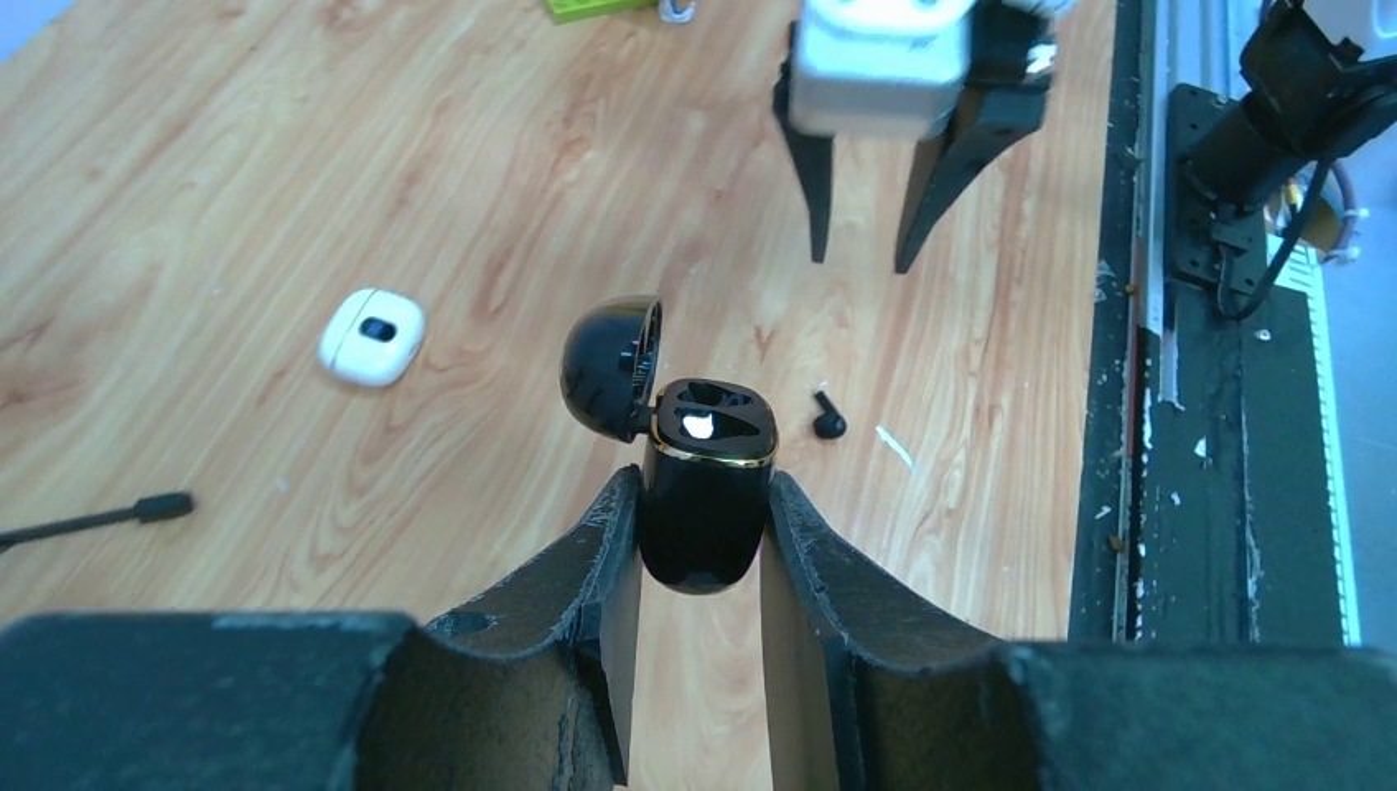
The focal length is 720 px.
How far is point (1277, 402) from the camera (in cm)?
45.5
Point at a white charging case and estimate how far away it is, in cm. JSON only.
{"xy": [371, 341], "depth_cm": 36.8}
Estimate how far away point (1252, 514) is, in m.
0.42
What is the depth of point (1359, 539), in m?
0.42
